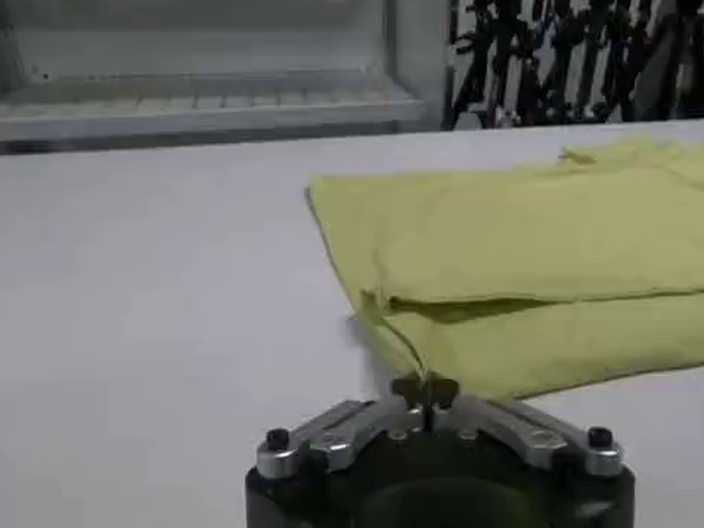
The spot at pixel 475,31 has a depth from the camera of one hundred twenty-four centimetres.
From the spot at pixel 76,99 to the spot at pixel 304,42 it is fifty-six centimetres.
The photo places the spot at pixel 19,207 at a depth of forty-four centimetres.
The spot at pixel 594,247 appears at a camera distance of thirty-four centimetres.
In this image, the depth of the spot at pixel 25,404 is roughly twenty-four centimetres.
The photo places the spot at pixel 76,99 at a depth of one hundred nine centimetres.
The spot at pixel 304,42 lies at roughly one hundred twenty-nine centimetres from the camera.
